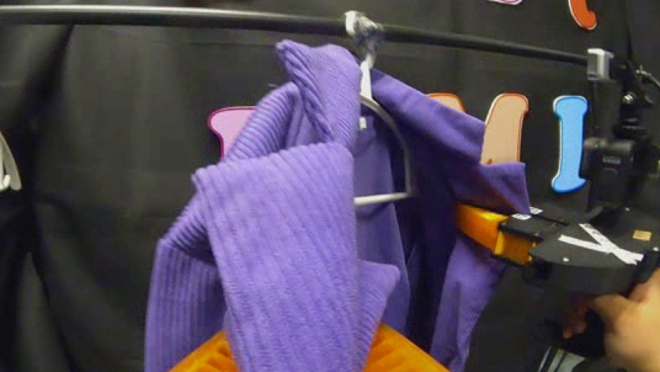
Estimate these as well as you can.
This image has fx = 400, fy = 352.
depth reading for pixel (100, 341) - 61.7 cm.
farther from lens, pixel (458, 43) or pixel (62, 165) - Pixel (62, 165).
real distance pixel (53, 237) to pixel (458, 43) - 72.1 cm.
